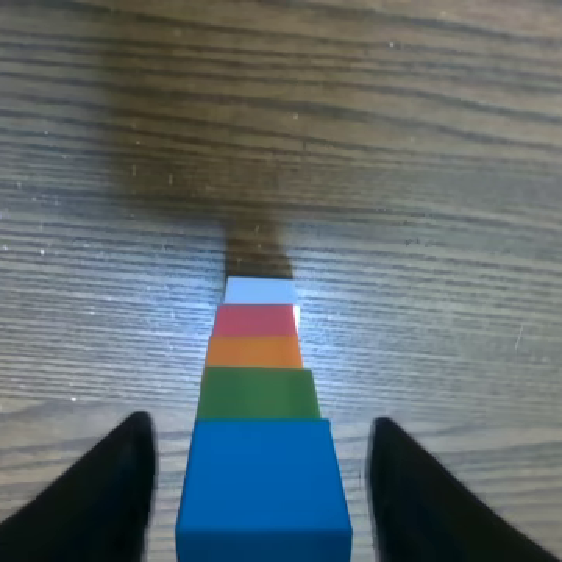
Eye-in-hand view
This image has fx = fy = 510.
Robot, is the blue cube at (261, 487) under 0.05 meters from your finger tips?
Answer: yes
